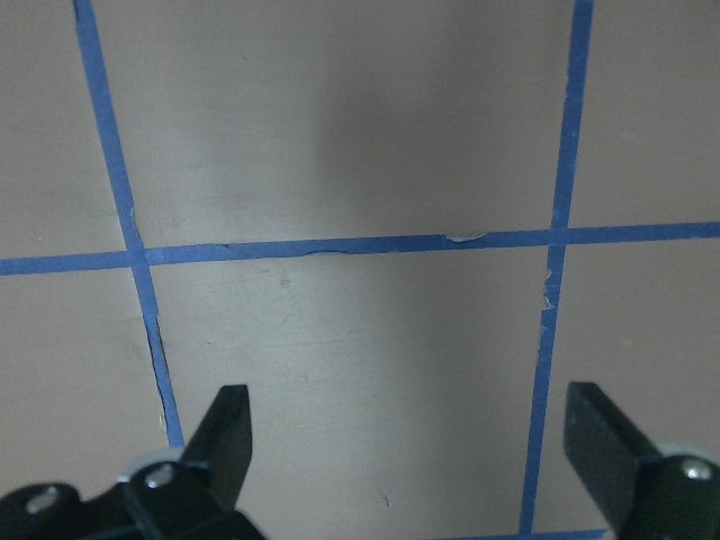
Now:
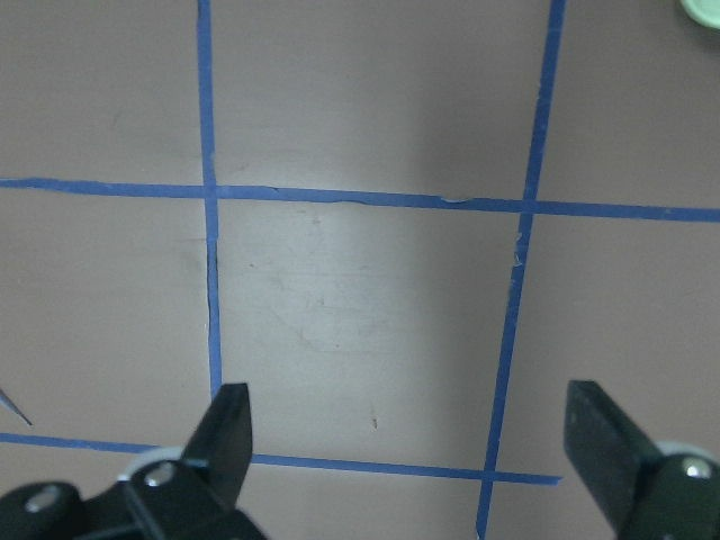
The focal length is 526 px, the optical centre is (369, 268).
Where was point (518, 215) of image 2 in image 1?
[545, 248]
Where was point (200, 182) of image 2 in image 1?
[122, 247]
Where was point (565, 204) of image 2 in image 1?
[606, 228]
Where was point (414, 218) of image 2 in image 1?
[413, 265]
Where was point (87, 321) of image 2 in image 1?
[5, 429]
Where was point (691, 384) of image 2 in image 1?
out of view
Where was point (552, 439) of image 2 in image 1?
hidden
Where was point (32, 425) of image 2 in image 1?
out of view
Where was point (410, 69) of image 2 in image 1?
[391, 70]
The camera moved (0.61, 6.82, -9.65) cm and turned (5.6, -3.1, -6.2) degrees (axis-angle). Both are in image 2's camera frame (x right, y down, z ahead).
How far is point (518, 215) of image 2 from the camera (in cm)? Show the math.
Match in image 1: (545, 248)
Lens distortion: small
With the camera's turn undone = (545, 248) rotated by (-5.6, 3.1, 6.2) degrees = (576, 321)
Shift in y = 321 - 215 = 106 px
Pixels from centre = 321 - 268 = 53 px
Depth = (focal length * move down - pixels from centre * move ahead) / shift = (526 * 6.82 - 53 * (-9.65)) / 106 = (3587.32 - (-511.45)) / 106 = 4098.77 / 106 = 38.7 cm
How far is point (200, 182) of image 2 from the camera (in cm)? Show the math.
Match in image 1: (122, 247)
Lens distortion: small
With the camera's turn undone = (122, 247) rotated by (-5.6, 3.1, 6.2) degrees = (157, 274)
Shift in y = 274 - 182 = 92 px
Pixels from centre = 274 - 268 = 6 px
Depth = (focal length * move down - pixels from centre * move ahead) / shift = (526 * 6.82 - 6 * (-9.65)) / 92 = (3587.32 - (-57.9)) / 92 = 3645.22 / 92 = 39.6 cm
